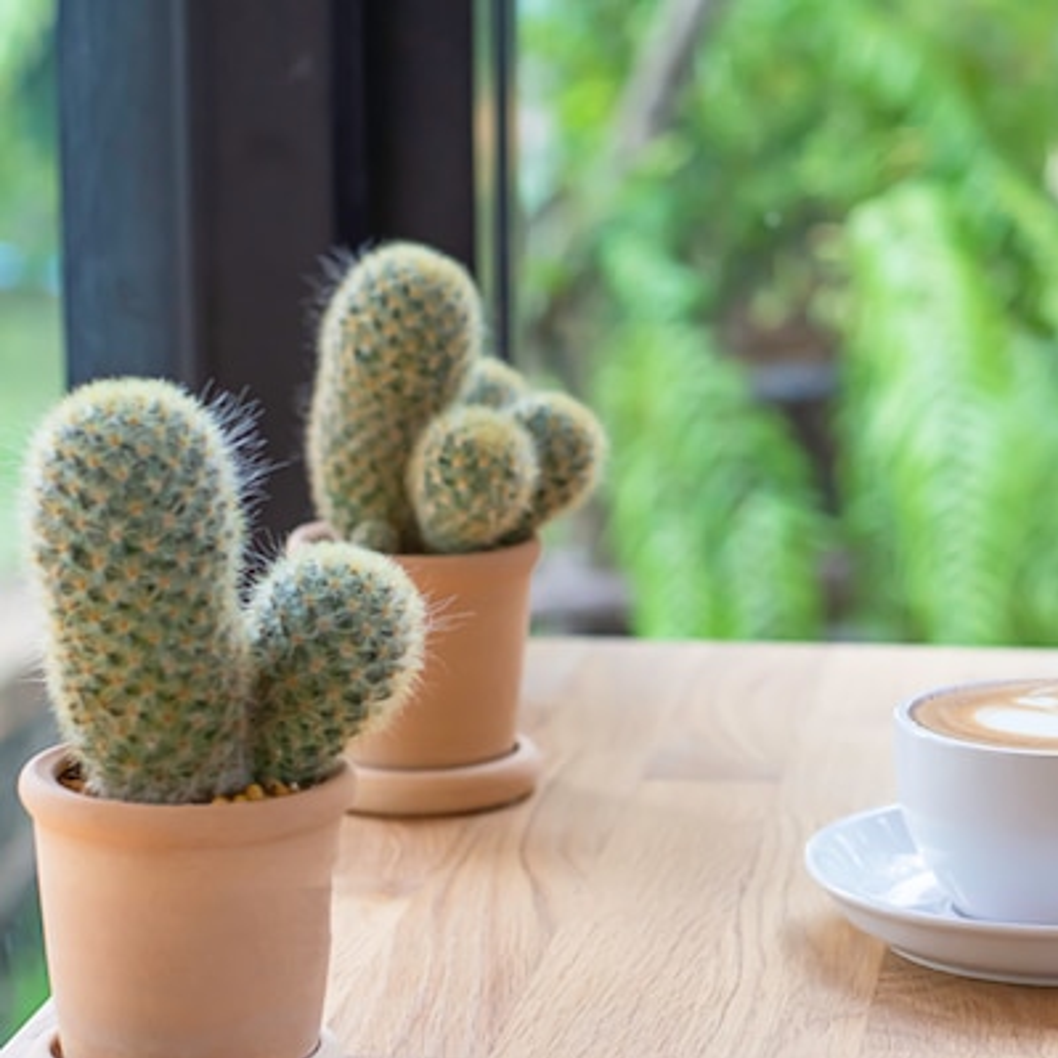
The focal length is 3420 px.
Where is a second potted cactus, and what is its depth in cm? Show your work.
Pixel: (444, 513)
Opposite edges: (407, 242), (475, 810)
Size in the image = √((475 − 407)² + (810 − 242)²) = 572 px
Physical size ≈ 19.3 cm
Distance from the camera = focal length × physical size / size in the image = 3420 × 19.3 / 572 = 115.4 cm
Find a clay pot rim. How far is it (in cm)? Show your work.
Pixel: (176, 815)
Opposite edges: (19, 796), (340, 815)
Size in the image = √((340 − 19)² + (815 − 796)²) = 322 px
Physical size ≈ 8.3 cm
Distance from the camera = focal length × physical size / size in the image = 3420 × 8.3 / 322 = 88.2 cm
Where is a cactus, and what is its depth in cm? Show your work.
Pixel: (184, 603)
Opposite edges: (51, 412), (311, 778)
Size in the image = √((311 − 51)² + (778 − 412)²) = 449 px
Physical size ≈ 11.6 cm
Distance from the camera = focal length × physical size / size in the image = 3420 × 11.6 / 449 = 88.4 cm
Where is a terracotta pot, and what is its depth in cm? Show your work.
Pixel: (457, 690)
Opposite edges: (433, 812), (481, 552)
Size in the image = √((481 − 433)² + (812 − 552)²) = 264 px
Physical size ≈ 9.0 cm
Distance from the camera = focal length × physical size / size in the image = 3420 × 9.0 / 264 = 116.6 cm
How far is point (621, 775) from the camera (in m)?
1.220
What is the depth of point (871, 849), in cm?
109.3
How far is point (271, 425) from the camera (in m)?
1.494
